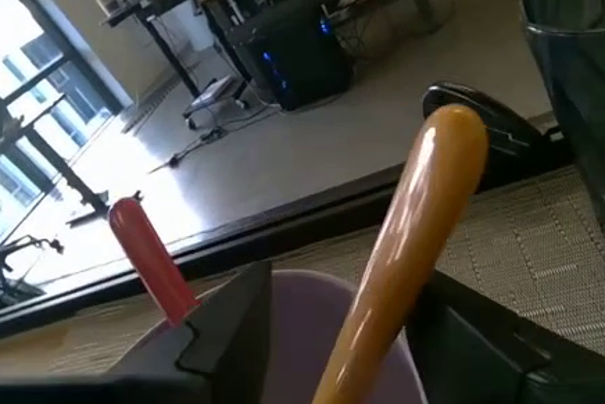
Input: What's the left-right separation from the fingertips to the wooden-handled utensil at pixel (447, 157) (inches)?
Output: Right: 0.5 in.
